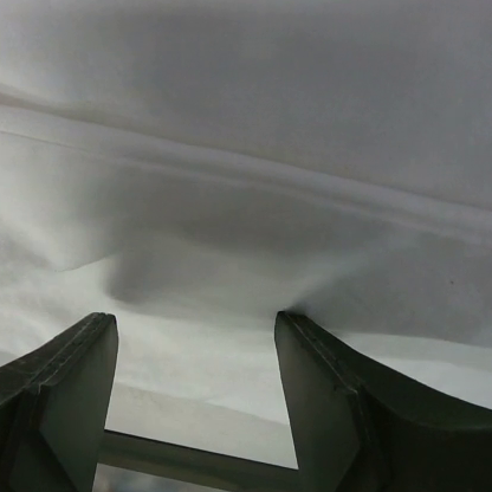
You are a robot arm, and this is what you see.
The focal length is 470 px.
Relative to the gripper, the white cloth @ x=345, y=149 is on the right.
